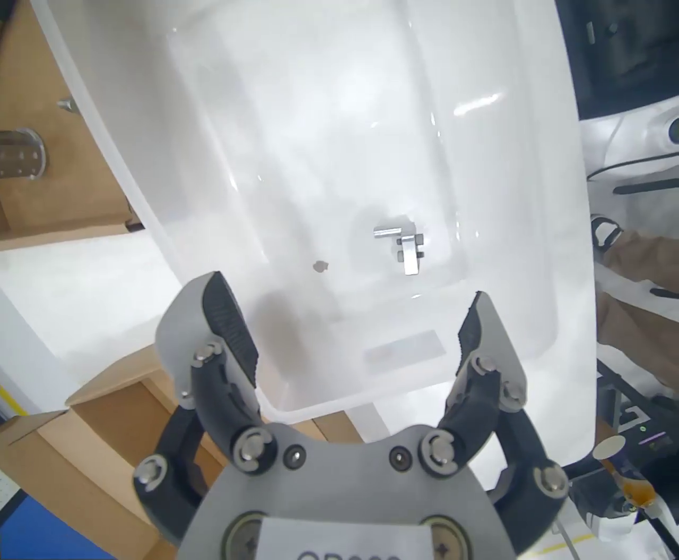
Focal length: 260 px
(1) ok so pixel (556, 182) and pixel (473, 307), which one is further away from the camera in this shot
Solution: pixel (556, 182)
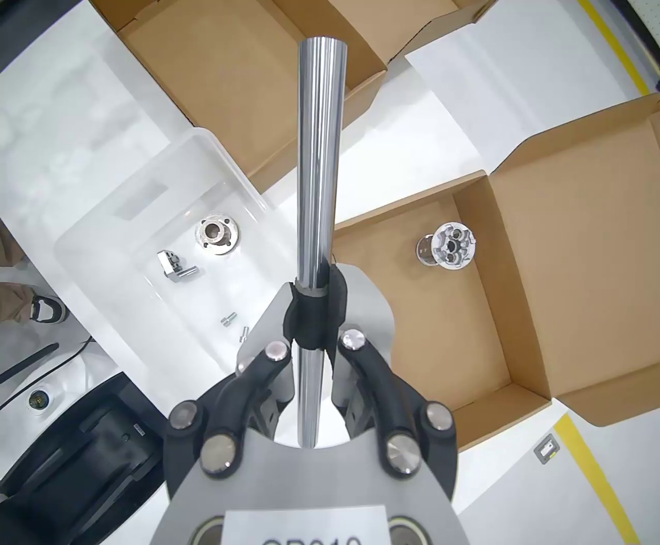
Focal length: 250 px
(2) ok so pixel (321, 287) and pixel (316, 31), which one is further away from the camera in this shot
Solution: pixel (316, 31)
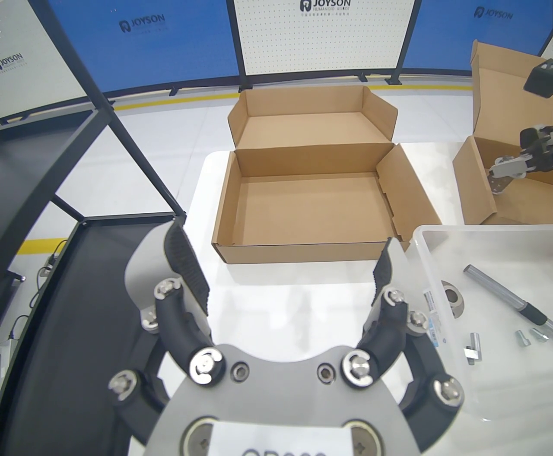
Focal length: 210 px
(3) ok so pixel (399, 89) and pixel (89, 386), which one is further away from the camera in this shot
Solution: pixel (399, 89)
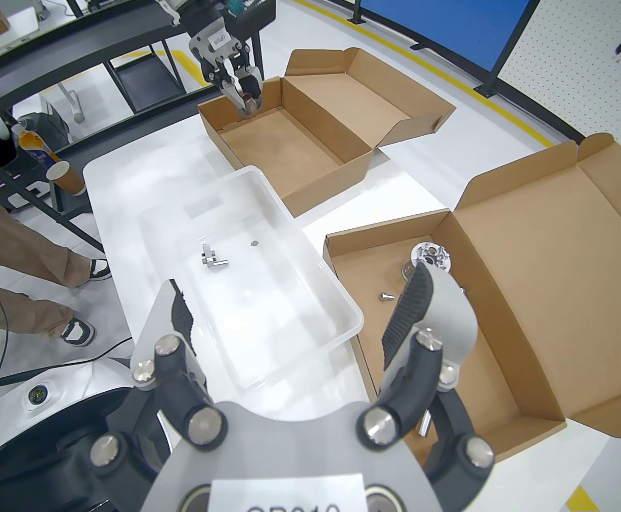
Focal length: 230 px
(4) ok so pixel (61, 235) and the table at (126, 174), which one is further away from the camera in this shot
Solution: pixel (61, 235)
